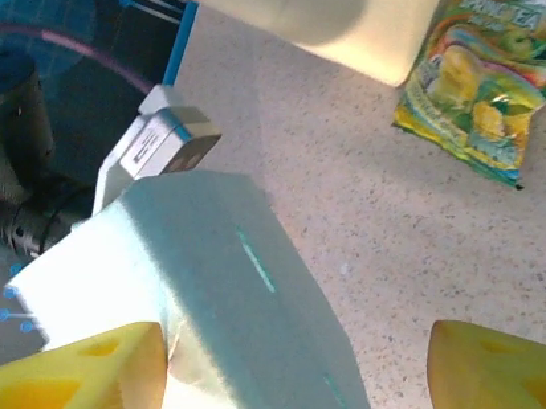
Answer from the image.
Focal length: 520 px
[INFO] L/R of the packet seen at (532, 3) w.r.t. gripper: right
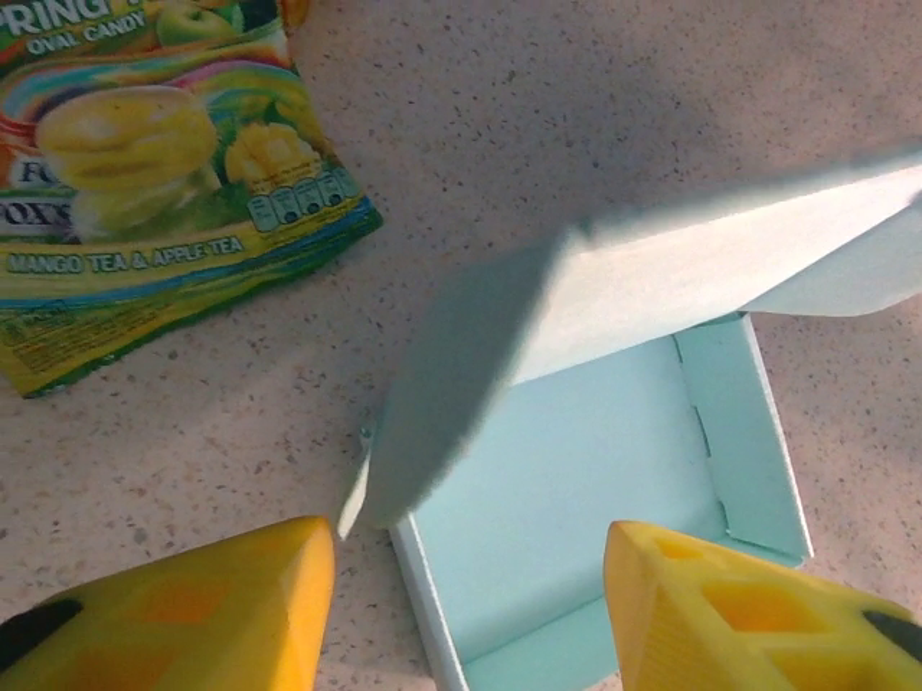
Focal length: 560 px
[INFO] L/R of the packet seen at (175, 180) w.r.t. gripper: left
